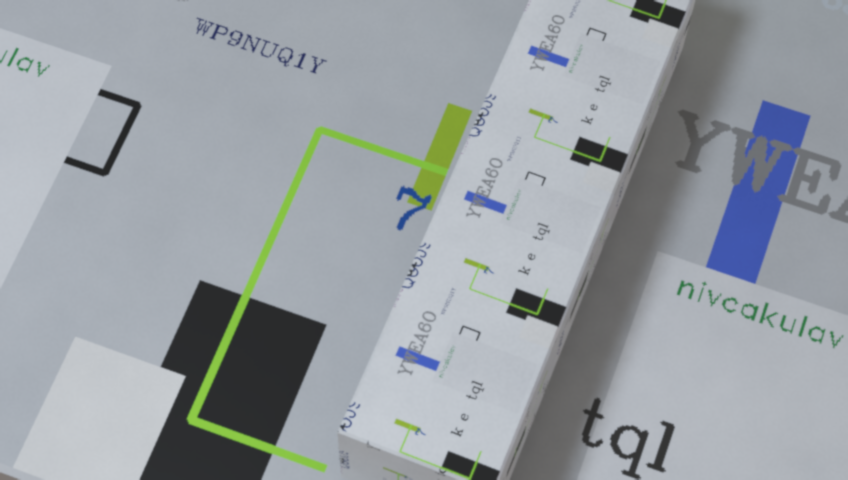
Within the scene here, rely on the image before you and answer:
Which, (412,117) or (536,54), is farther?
(412,117)

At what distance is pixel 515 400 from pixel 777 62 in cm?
16.0

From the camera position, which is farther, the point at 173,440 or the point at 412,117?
the point at 412,117

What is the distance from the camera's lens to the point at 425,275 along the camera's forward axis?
550 millimetres

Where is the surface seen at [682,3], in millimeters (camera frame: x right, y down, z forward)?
(76, -70, 587)

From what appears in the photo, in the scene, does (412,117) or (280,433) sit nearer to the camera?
(280,433)

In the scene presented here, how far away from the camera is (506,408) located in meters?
0.535

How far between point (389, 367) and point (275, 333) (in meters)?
0.059

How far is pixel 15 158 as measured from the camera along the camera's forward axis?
60.9cm

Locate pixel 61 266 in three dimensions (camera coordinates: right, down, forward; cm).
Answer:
(-10.8, 0.8, 59.5)

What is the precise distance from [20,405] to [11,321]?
1.05 inches

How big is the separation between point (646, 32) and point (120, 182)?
0.165 meters

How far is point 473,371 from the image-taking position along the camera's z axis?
539 mm

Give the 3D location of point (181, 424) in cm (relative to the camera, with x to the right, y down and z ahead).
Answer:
(-7.0, 5.3, 57.5)

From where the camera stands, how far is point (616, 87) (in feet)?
1.887

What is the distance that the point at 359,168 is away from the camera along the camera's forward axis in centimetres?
60.9

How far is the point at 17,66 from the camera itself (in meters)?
0.623

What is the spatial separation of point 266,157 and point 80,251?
0.063 meters

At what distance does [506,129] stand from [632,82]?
4.0 centimetres

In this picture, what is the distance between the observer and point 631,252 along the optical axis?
0.599m

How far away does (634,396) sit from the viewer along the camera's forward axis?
580mm
